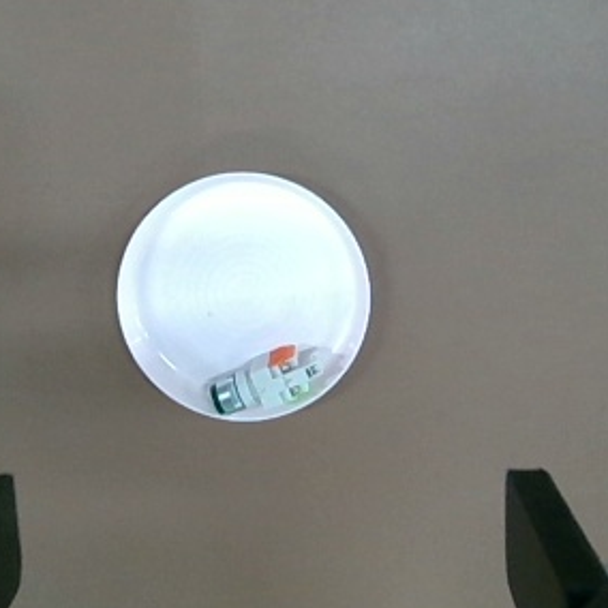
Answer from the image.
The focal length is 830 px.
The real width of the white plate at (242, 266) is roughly eighteen centimetres.
